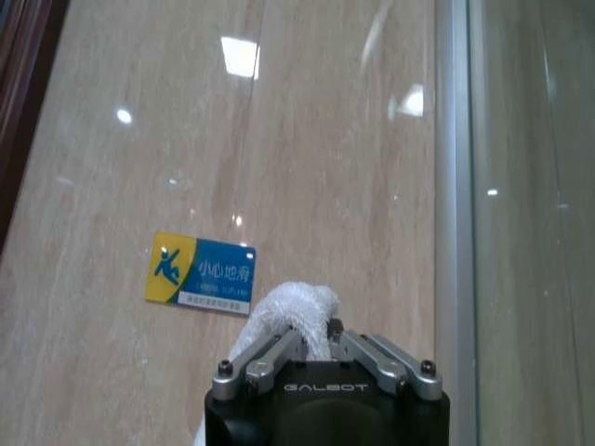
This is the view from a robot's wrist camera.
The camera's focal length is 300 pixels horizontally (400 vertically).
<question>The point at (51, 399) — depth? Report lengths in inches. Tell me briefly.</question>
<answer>About 12.5 inches.</answer>
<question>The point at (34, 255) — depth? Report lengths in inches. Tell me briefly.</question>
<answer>About 13.4 inches.</answer>
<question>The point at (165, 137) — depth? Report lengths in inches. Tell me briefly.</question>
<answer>About 15.1 inches.</answer>
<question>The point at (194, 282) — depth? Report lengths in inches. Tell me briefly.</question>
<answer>About 13.9 inches.</answer>
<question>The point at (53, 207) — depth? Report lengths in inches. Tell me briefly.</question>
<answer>About 13.9 inches.</answer>
